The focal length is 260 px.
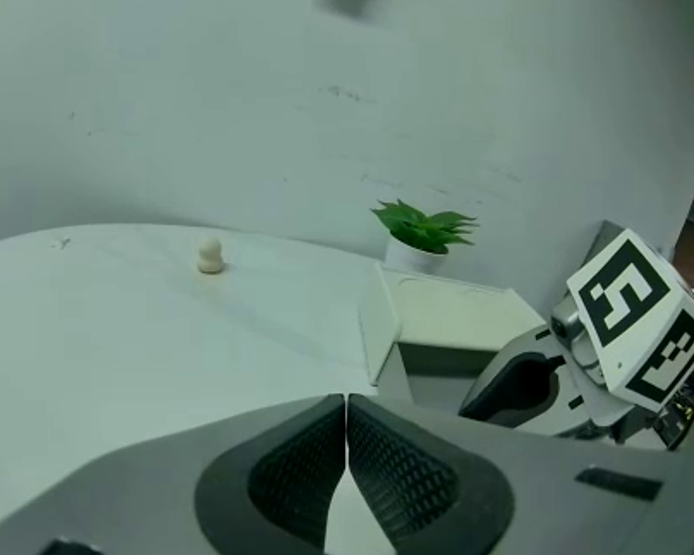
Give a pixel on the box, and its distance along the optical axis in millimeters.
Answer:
(450,361), 271 millimeters

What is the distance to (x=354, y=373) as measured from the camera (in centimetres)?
28.2

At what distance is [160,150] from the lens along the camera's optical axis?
1.355 feet

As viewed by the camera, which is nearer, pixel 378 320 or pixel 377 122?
pixel 378 320

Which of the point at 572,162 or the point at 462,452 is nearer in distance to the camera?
the point at 462,452

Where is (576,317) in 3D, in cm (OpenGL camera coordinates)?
(15.7, -2.9, -14.5)

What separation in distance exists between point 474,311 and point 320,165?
382mm

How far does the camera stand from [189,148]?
42.4 cm

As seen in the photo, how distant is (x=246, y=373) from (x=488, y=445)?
0.236 metres

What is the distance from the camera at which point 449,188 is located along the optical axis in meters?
0.546

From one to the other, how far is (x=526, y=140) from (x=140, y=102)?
84.8 centimetres

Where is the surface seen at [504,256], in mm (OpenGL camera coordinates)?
(442, 55, -669)

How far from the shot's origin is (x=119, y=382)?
18.9cm

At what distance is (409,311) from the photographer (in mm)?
282

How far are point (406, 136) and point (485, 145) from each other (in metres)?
0.193

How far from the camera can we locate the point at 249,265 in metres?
0.417

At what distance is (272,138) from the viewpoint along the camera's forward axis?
444 millimetres

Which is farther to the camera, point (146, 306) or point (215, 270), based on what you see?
point (215, 270)
